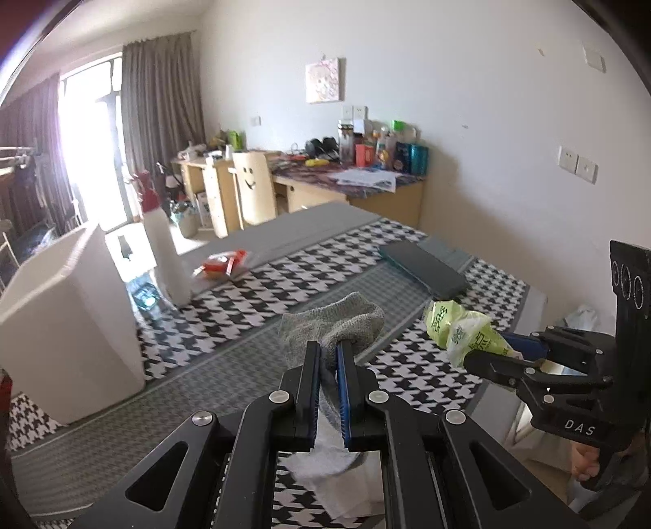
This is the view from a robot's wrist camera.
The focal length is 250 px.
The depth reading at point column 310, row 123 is 142.4 cm.
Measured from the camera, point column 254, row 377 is 24.1 cm away.
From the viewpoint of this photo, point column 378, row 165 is 110.7 cm away.
